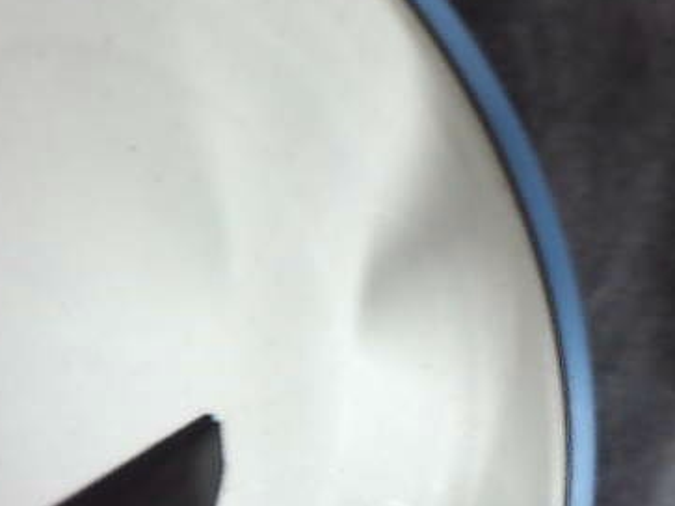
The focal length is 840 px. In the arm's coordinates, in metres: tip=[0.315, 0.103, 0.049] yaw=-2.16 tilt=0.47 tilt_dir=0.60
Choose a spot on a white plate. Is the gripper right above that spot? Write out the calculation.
White plate: pixel (132, 131)
Where the gripper would land: (501, 410)
Offset right in the picture ≈ -0.075 m
Offset up in the picture ≈ 0.040 m
Picture right, in the arm's axes = (cos(yaw), sin(yaw)) = (cos(-2.16), sin(-2.16)) = (-0.556, -0.831)
Picture up, in the arm's axes = (-sin(yaw), cos(yaw)) = (0.831, -0.556)
Move = offset right × picture right + offset up × picture up = -0.075 × (-0.556, -0.831) + 0.040 × (0.831, -0.556) = (0.075, 0.040) m
Goal = tip + move = (0.315, 0.103) + (0.075, 0.040) = (0.390, 0.143) m
Distance to move = √(0.075² + 0.040²) = 0.085 m
Lined up (within 0.02 m)? 0.085 ≥ 0.02, so no
